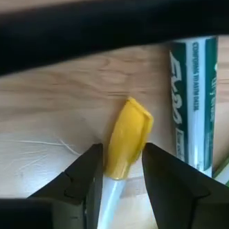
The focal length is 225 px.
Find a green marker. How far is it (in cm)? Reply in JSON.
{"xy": [192, 92], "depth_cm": 8.9}
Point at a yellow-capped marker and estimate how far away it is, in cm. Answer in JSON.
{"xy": [125, 142], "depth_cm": 10.0}
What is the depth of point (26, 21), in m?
0.072
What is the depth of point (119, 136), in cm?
9.9
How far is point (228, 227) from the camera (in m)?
0.046
